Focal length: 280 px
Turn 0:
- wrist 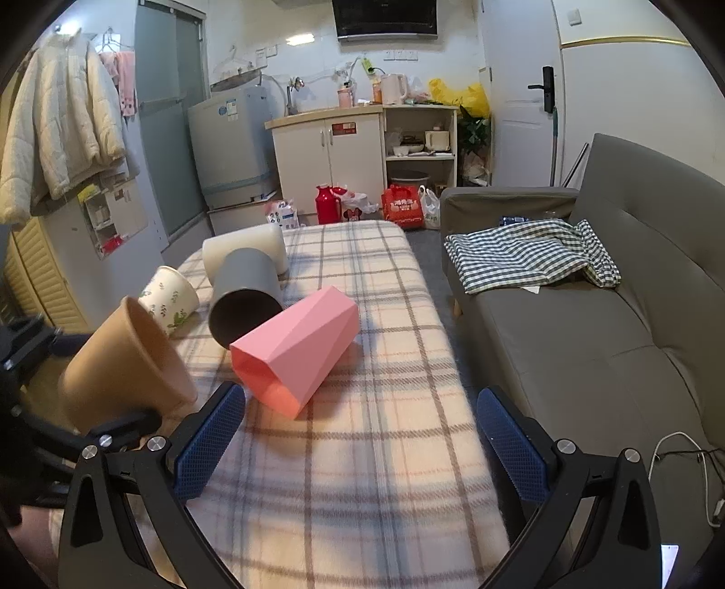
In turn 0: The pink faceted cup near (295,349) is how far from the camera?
17.1 cm.

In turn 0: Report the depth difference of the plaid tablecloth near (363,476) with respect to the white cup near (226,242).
-15.1 cm.

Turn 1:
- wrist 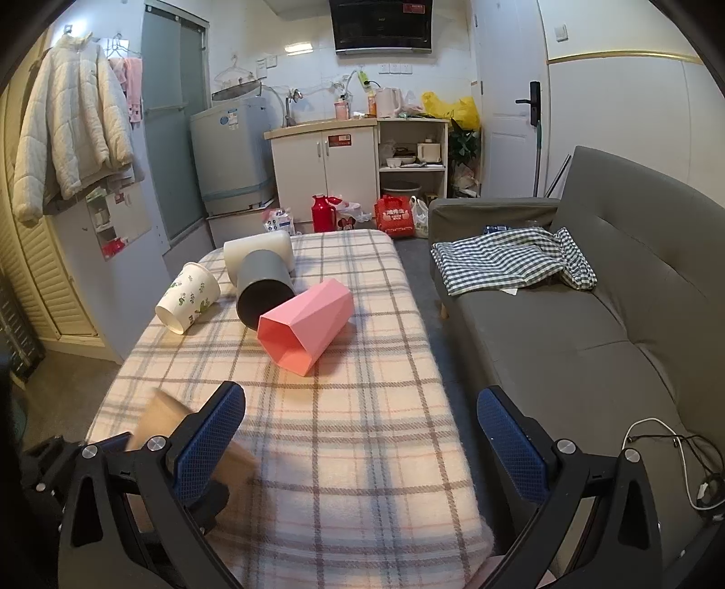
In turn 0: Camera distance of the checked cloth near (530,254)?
66.9 cm.

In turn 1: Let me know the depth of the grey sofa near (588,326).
55.0 cm.

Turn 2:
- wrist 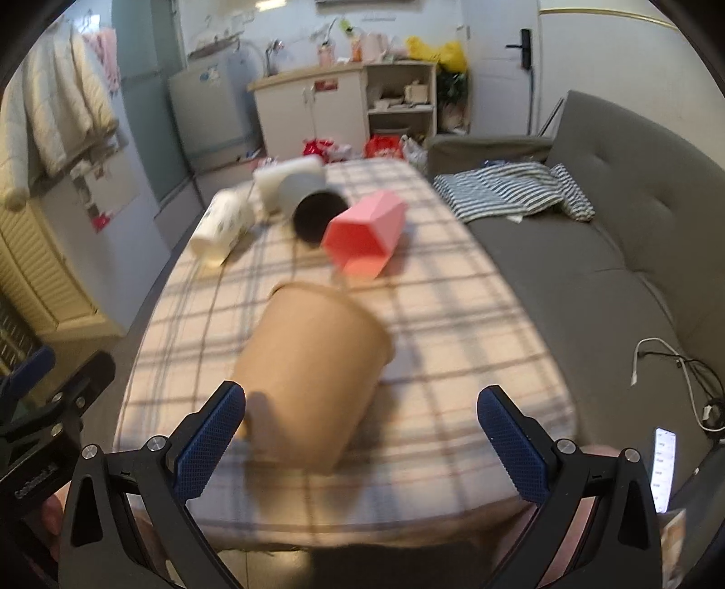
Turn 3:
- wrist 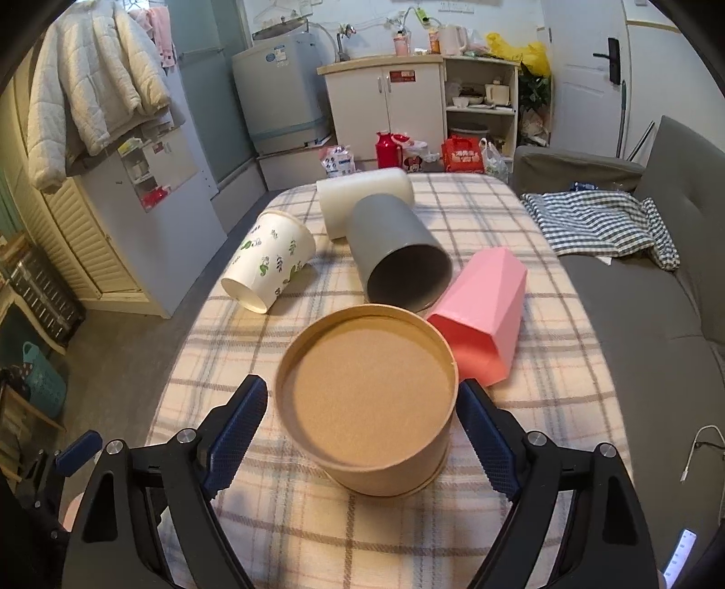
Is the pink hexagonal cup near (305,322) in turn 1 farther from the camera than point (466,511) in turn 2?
Yes.

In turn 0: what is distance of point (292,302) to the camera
30.9 cm.

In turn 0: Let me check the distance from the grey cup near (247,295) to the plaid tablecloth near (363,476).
17.1 cm.

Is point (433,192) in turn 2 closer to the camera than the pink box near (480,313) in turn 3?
No.

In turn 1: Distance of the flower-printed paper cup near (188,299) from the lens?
31.1 cm.

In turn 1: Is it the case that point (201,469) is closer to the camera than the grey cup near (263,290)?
Yes.

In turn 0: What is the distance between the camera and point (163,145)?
117.7 cm.

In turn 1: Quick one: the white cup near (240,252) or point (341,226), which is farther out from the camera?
Point (341,226).

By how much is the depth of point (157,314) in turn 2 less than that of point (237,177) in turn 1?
135.7 cm.

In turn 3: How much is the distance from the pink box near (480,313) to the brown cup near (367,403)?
8.5 cm.

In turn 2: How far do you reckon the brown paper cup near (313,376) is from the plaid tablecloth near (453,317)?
14.8 cm.

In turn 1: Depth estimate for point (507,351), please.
53.0 cm.

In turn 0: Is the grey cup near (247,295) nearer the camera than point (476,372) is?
Yes.

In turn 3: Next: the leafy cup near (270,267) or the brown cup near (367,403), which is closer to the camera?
The brown cup.

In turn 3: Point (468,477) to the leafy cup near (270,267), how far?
22.2 cm.

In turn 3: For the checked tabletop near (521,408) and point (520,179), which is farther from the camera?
Point (520,179).

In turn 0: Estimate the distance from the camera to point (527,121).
110.4 cm.

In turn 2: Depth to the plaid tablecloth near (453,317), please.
23.2 cm.

